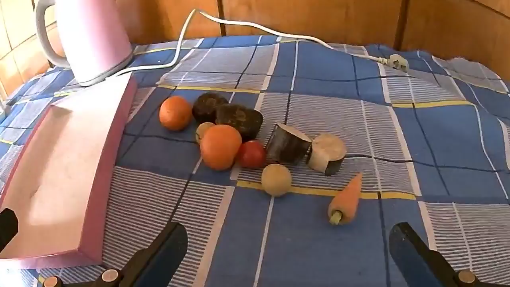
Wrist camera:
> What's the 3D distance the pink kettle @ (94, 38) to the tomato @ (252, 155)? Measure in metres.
~0.406 m.
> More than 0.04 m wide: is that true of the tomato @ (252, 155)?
No.
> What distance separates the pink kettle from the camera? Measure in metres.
~0.316 m.
